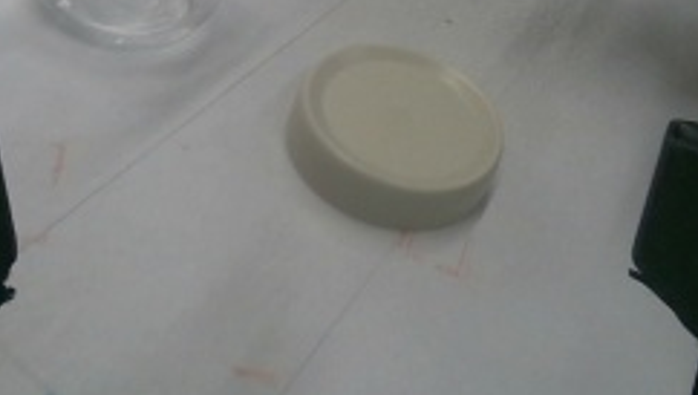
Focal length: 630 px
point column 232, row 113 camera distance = 248 millimetres
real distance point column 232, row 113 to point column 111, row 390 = 120 millimetres
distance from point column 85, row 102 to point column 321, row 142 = 94 millimetres
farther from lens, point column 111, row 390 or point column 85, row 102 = Point column 85, row 102
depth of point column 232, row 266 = 204 millimetres
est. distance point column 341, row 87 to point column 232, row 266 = 85 millimetres
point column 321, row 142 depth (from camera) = 225 millimetres
